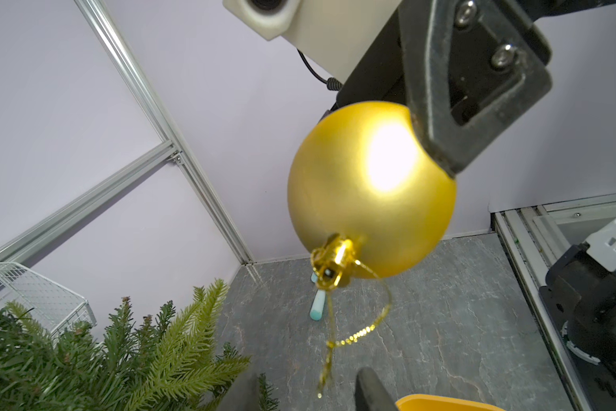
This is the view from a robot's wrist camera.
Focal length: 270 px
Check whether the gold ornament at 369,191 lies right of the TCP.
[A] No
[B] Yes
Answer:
[B]
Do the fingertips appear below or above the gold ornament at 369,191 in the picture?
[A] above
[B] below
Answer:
[B]
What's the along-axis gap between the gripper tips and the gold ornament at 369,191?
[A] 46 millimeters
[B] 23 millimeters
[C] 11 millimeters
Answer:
[C]
